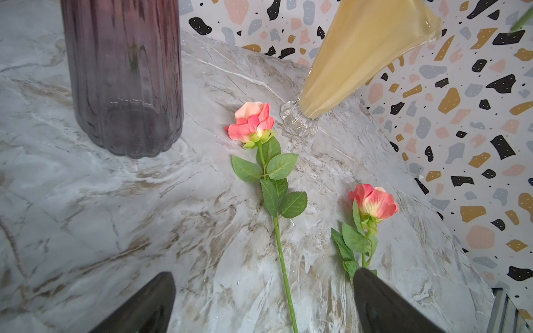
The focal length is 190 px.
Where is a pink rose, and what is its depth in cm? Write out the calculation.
Pixel: (376, 204)
Endpoints: (360, 211), (385, 192)
Span in the image = sqrt((385 - 360)**2 + (211 - 192)**2) = 31 px
Actual span ~ 5.3 cm
Distance from the camera = focal length * actual span / span in the image = 190 * 5.3 / 31 = 32.5 cm
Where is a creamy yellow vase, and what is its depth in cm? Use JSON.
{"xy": [376, 29], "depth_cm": 23.1}
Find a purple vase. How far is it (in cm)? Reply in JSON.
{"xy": [121, 35], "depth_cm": 13.0}
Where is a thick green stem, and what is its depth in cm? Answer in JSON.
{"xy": [276, 221], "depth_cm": 25.4}
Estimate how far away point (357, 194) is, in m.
0.34
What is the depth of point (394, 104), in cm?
63.7
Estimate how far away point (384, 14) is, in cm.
21.7
